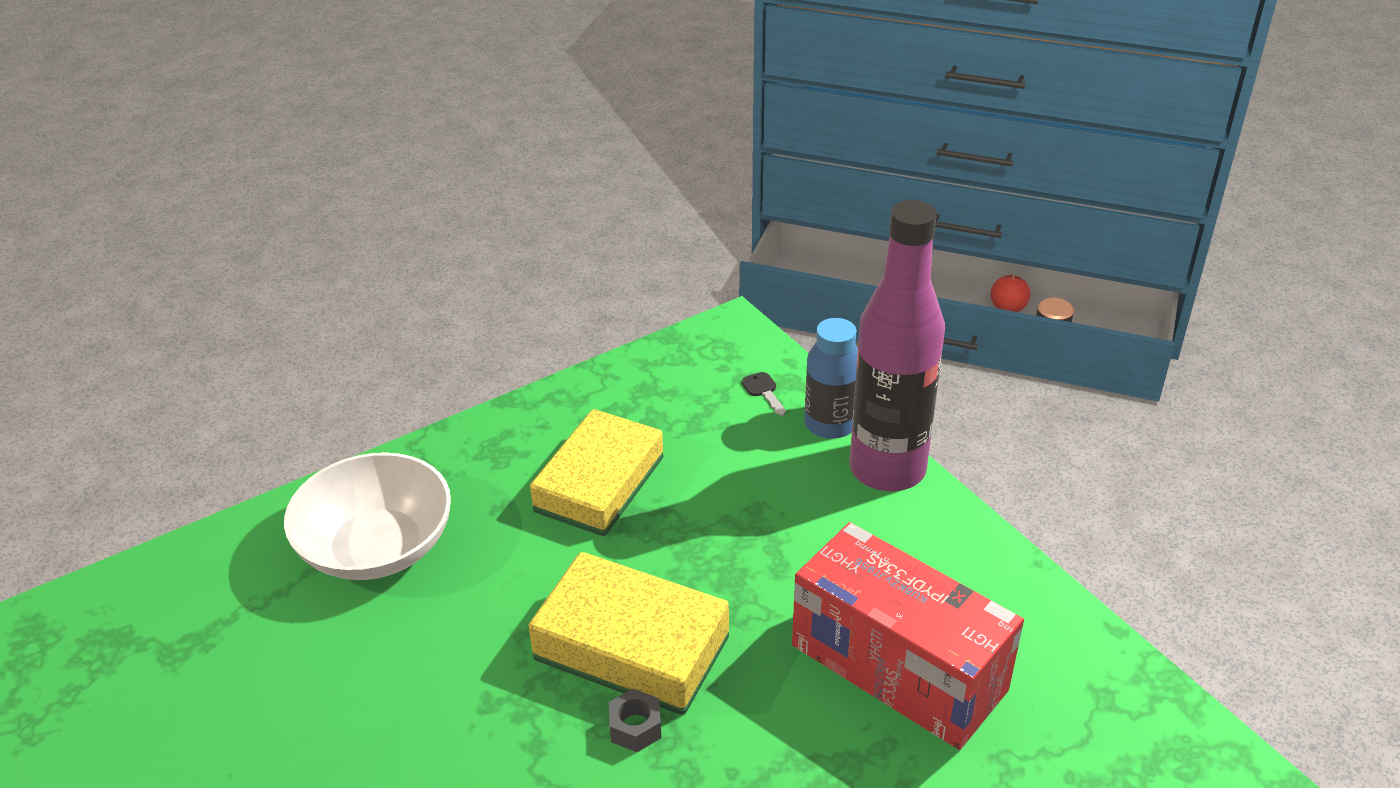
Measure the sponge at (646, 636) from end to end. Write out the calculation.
Physical span ≈ 11.9 cm
Endpoints: (547, 599), (714, 662)
Span in pixels = √((714 − 547)² + (662 − 599)²) = 178 px
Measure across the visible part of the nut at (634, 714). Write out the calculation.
Physical span ≈ 3.9 cm
Endpoints: (632, 689), (637, 751)
Span in pixels = √((637 − 632)² + (751 − 689)²) = 62 px
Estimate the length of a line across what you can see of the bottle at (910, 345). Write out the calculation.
Physical span ≈ 5.7 cm
Endpoints: (859, 342), (941, 348)
Span in pixels = √((941 − 859)² + (348 − 342)²) = 82 px
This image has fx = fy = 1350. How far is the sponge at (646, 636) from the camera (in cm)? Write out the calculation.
Distance from the camera = focal length × physical span ÷ span in pixels = 1350 × 11.9 ÷ 178 = 90.3 cm
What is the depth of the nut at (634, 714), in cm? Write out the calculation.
Distance from the camera = focal length × physical span ÷ span in pixels = 1350 × 3.9 ÷ 62 = 84.9 cm
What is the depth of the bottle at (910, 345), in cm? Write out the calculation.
Distance from the camera = focal length × physical span ÷ span in pixels = 1350 × 5.7 ÷ 82 = 93.8 cm
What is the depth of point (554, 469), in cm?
100.8
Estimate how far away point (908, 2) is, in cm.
233.5
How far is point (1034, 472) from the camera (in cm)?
238.4
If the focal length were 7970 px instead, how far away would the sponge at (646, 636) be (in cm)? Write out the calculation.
Distance from the camera = focal length × physical span ÷ span in pixels = 7970 × 11.9 ÷ 178 = 532.8 cm
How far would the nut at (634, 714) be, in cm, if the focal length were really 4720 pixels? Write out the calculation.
Distance from the camera = focal length × physical span ÷ span in pixels = 4720 × 3.9 ÷ 62 = 296.9 cm
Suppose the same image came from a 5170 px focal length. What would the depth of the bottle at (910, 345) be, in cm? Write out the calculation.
Distance from the camera = focal length × physical span ÷ span in pixels = 5170 × 5.7 ÷ 82 = 359.4 cm
